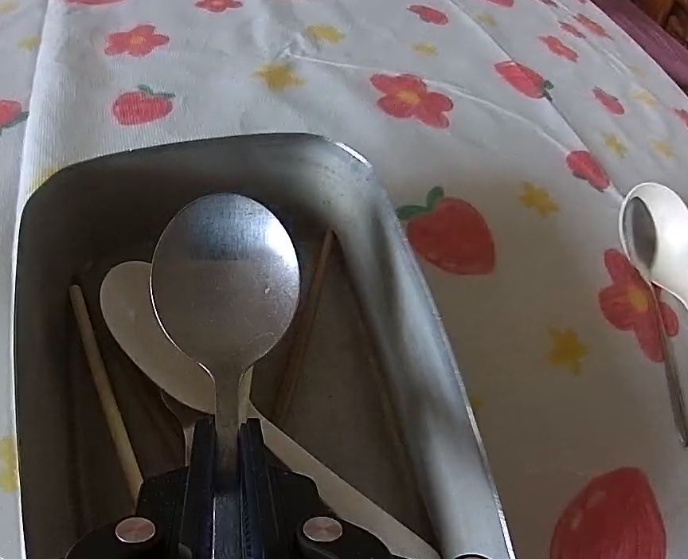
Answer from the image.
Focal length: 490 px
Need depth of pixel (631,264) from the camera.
26.5 cm

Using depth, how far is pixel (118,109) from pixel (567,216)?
26.6 cm

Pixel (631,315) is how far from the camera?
24.3 cm

